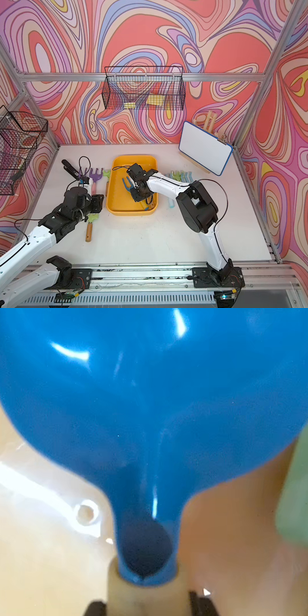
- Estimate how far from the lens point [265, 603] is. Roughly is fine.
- The camera is 5 in from point [265, 603].
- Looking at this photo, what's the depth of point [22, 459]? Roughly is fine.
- About 5 in.
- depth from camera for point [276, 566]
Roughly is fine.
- Maybe 5 in.
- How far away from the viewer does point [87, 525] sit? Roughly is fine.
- It's roughly 5 in from the lens.
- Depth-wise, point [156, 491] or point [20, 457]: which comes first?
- Point [156, 491] is closer.
